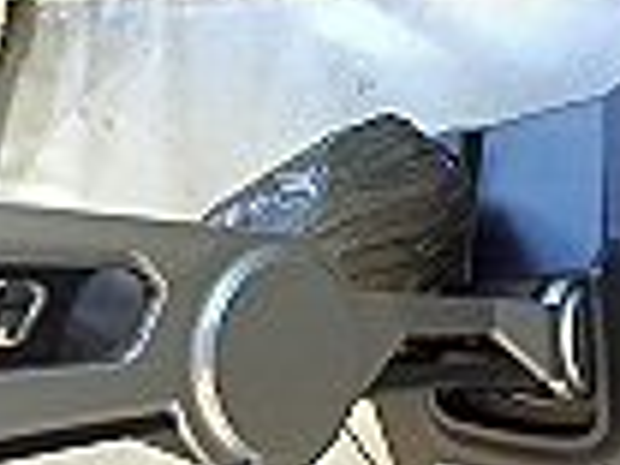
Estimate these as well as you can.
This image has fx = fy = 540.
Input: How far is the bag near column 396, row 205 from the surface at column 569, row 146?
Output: About 26.3cm, straight-line.
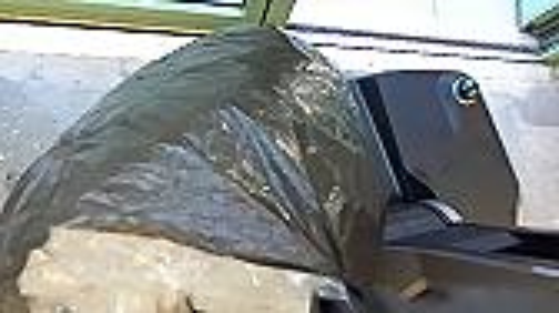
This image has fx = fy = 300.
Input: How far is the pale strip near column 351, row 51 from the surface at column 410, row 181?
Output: About 56.5cm, straight-line.
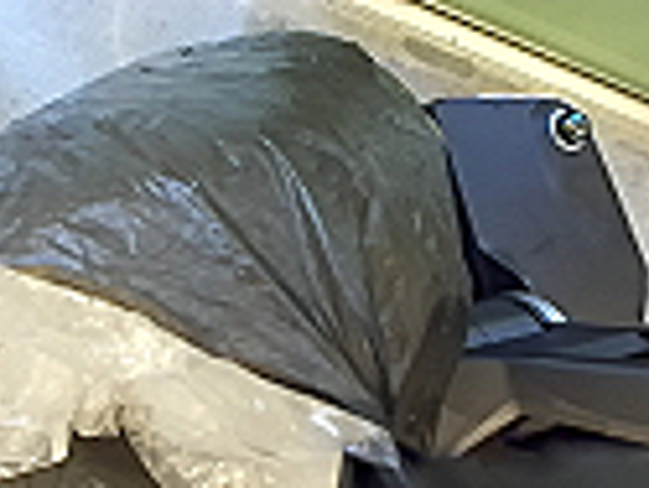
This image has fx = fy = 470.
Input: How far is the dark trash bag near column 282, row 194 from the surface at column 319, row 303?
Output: About 3.9cm, straight-line.
